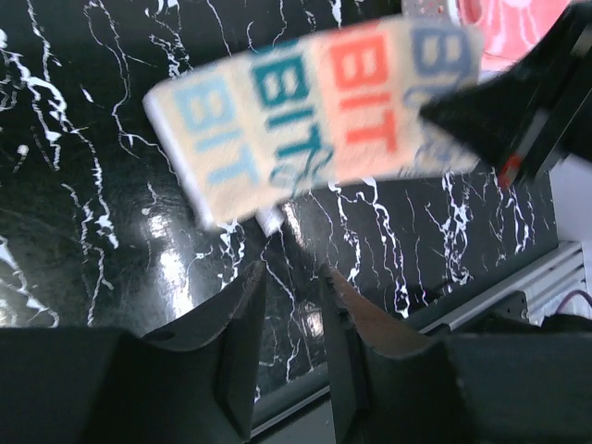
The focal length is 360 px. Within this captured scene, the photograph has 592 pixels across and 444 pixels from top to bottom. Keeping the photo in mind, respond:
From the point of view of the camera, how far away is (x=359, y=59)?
26.7 cm

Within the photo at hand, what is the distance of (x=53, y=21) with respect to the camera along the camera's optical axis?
0.258 metres

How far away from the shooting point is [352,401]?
60 millimetres

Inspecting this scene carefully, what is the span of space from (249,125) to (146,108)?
83 mm

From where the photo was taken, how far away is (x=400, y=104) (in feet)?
0.928

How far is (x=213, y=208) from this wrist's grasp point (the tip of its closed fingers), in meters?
0.169

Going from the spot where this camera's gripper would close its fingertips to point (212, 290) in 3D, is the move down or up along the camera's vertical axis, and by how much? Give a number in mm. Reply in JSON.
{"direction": "down", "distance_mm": 38}

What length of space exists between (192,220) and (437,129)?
214 mm

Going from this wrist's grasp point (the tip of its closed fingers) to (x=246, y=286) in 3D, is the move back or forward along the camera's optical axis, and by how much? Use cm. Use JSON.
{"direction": "back", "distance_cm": 3.9}

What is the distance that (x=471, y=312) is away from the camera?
19.41 inches

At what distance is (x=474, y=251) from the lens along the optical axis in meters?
0.501

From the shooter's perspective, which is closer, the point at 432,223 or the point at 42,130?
the point at 42,130

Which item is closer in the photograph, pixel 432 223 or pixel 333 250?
pixel 333 250

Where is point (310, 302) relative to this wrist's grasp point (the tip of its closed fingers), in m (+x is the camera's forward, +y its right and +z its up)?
(0.219, 0.015, -0.059)

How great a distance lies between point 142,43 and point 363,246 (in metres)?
0.284

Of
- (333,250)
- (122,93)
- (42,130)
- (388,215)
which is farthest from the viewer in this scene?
(388,215)

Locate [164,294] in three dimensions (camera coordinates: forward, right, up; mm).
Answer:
(297, -110, -57)

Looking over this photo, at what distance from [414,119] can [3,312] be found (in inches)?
13.05

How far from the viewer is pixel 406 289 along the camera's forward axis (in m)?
0.436

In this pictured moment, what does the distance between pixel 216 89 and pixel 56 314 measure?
203 millimetres

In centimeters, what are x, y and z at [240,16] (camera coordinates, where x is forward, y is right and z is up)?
(32.8, -5.3, 19.2)

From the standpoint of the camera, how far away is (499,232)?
531 millimetres

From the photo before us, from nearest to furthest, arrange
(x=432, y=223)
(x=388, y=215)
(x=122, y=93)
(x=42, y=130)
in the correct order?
(x=42, y=130), (x=122, y=93), (x=388, y=215), (x=432, y=223)

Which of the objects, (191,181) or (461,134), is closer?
(461,134)

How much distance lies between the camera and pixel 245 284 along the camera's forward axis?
112mm

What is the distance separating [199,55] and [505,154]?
0.254 metres

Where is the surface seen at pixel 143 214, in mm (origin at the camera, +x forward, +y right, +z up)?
(289, -123, 9)
